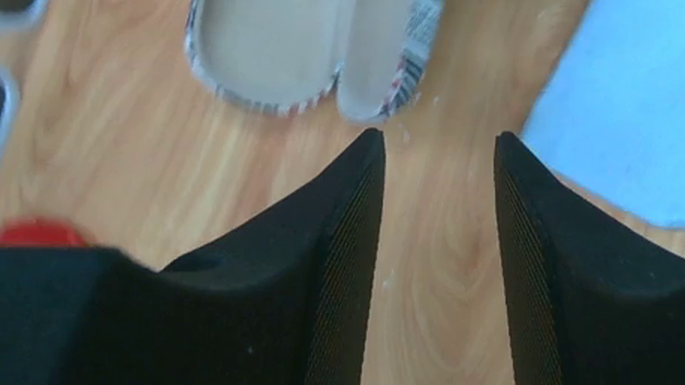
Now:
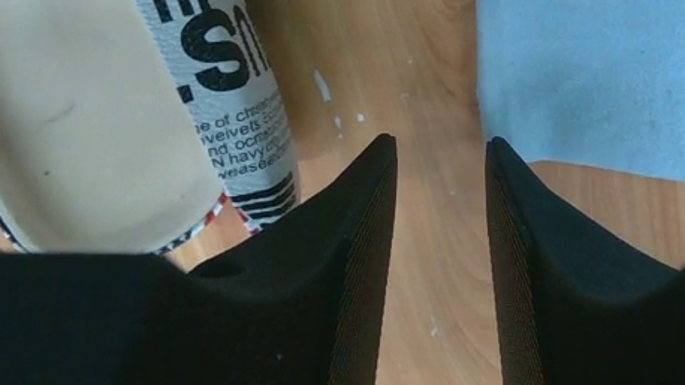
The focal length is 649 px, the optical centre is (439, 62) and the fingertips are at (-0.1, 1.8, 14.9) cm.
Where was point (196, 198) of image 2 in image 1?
[304, 87]
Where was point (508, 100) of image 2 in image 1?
[545, 126]
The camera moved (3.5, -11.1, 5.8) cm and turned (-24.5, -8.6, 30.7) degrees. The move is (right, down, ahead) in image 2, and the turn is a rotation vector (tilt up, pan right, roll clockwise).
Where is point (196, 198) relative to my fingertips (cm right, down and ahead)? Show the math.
In image 1: (304, 87)
Lens distortion: small
Without the rotation = (304, 87) rotated by (24.5, 8.6, -30.7) degrees = (353, -143)
Parallax in y = -143 − 198 = -341 px
Pixels from centre = -143 − 62 = -205 px
Depth = (focal length × move down − pixels from centre × move ahead) / parallax = (649 × (-11.1) − (-205) × 5.8) / (-341) = (-7203.9 − (-1189)) / (-341) = -6014.9 / (-341) = 17.6 cm
Right of the camera = (x − centre x) × depth / focal length = (196 − 439) × 17.6 / 649 = -6.6 cm
Down from the camera = (y − centre y) × depth / focal length = (198 − 62) × 17.6 / 649 = 3.7 cm
From the fingertips = (right, down, depth) − fingertips = (-6.6, 3.7, 17.6) − (-0.1, 1.8, 14.9) = (-6.5, 1.9, 2.7) cm
If I closed now, would that point be between the fingertips? no
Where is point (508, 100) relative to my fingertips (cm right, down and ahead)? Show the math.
In image 1: (545, 126)
Lens distortion: small
Without the rotation = (545, 126) rotated by (24.5, 8.6, -30.7) degrees = (598, -250)
Parallax in y = -250 − 100 = -350 px
Pixels from centre = -250 − 62 = -312 px
Depth = (focal length × move down − pixels from centre × move ahead) / parallax = (649 × (-11.1) − (-312) × 5.8) / (-350) = (-7203.9 − (-1809.6)) / (-350) = -5394.3 / (-350) = 15.4 cm
Right of the camera = (x − centre x) × depth / focal length = (508 − 439) × 15.4 / 649 = 1.6 cm
Down from the camera = (y − centre y) × depth / focal length = (100 − 62) × 15.4 / 649 = 0.9 cm
From the fingertips = (right, down, depth) − fingertips = (1.6, 0.9, 15.4) − (-0.1, 1.8, 14.9) = (1.7, -0.9, 0.5) cm
If I closed now, would that point be between the fingertips? maybe
